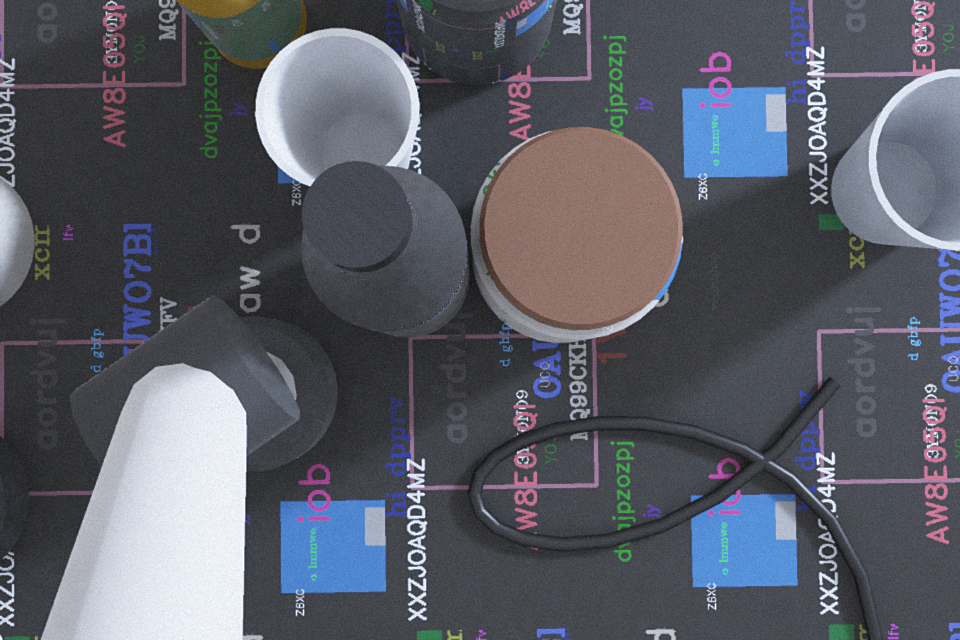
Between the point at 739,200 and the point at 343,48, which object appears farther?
the point at 739,200

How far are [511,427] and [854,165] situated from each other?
0.198 metres

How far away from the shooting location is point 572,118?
546mm

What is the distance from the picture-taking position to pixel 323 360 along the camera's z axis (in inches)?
20.21

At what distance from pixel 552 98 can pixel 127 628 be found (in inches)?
15.40

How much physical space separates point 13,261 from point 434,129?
0.208 metres

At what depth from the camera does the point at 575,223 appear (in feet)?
1.397

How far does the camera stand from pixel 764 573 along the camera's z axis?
1.767 ft

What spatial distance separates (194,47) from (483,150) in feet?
0.493

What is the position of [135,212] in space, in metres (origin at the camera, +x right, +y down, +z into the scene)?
(-0.168, -0.052, 0.544)

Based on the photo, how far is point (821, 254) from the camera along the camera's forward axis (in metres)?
0.544

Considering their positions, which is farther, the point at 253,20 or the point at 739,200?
the point at 739,200

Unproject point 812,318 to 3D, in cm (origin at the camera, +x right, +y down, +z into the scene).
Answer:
(16.2, -0.1, 54.3)

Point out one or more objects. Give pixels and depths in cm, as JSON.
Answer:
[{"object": "jar", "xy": [575, 235], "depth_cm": 42.6}]

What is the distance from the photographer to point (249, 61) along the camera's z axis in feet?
1.751

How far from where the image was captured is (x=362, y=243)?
31.2 centimetres

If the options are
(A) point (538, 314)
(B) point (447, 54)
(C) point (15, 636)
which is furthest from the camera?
(C) point (15, 636)

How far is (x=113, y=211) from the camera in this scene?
54.4 centimetres
